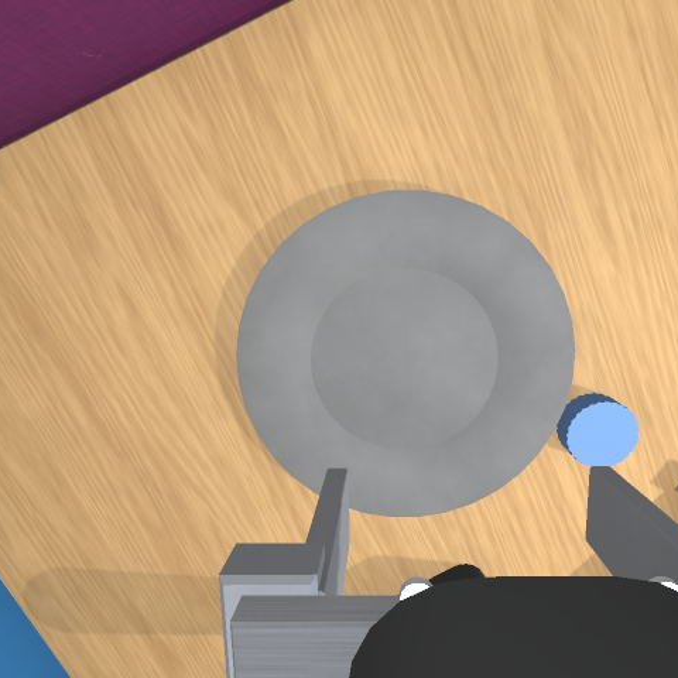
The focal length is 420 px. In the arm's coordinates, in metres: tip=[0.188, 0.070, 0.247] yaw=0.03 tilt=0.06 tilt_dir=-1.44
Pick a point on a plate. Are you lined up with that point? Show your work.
Plate: at (406, 352)
Spot straight below the gripper: (412, 343)
Offset right in the picture ≈ -0.004 m
Offset up in the picture ≈ -0.007 m
Picture right, in the arm's axes = (cos(yaw), sin(yaw)) = (cos(0.03), sin(0.03)) = (1.000, 0.030)
Picture up, in the arm's axes = (-sin(yaw), cos(yaw)) = (-0.030, 1.000)
Move = offset right × picture right + offset up × picture up = -0.004 × (1.000, 0.030) + (-0.007) × (-0.030, 1.000) = (-0.004, -0.007) m
New position = tip + move = (0.188, 0.070) + (-0.004, -0.007) = (0.184, 0.063) m
Length of the move = √((-0.004)² + (-0.007)²) = 0.008 m
Lined up (within 0.02 m)? 0.008 < 0.02, so yes
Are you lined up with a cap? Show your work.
Cap: at (598, 430)
Spot straight below the gripper: (412, 343)
Offset right in the picture ≈ 0.132 m
Offset up in the picture ≈ -0.062 m
Picture right, in the arm's axes = (cos(yaw), sin(yaw)) = (cos(0.03), sin(0.03)) = (1.000, 0.030)
Picture up, in the arm's axes = (-sin(yaw), cos(yaw)) = (-0.030, 1.000)
Move = offset right × picture right + offset up × picture up = 0.132 × (1.000, 0.030) + (-0.062) × (-0.030, 1.000) = (0.134, -0.058) m
New position = tip + move = (0.188, 0.070) + (0.134, -0.058) = (0.322, 0.012) m
Length of the move = √(0.134² + (-0.058)²) = 0.146 m
Lined up (within 0.02 m)? 0.146 ≥ 0.02, so no
